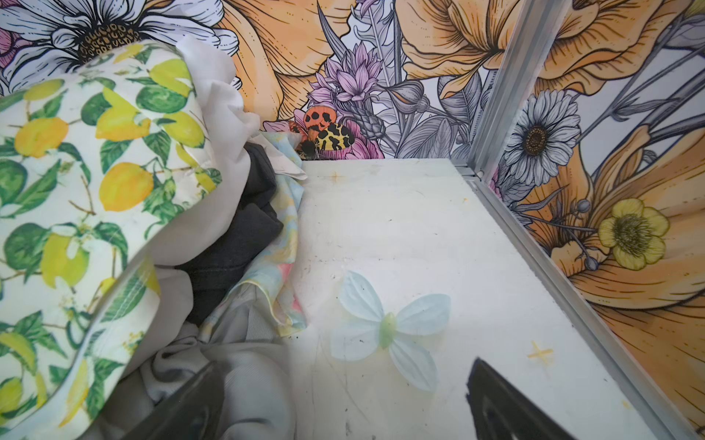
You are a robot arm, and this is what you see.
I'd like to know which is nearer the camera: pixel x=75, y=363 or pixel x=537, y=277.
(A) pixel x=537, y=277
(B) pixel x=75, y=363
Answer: (B)
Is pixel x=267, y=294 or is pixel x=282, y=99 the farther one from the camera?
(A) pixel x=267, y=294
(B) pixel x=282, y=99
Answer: (B)
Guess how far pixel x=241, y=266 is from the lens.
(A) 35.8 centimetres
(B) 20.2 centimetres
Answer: (B)
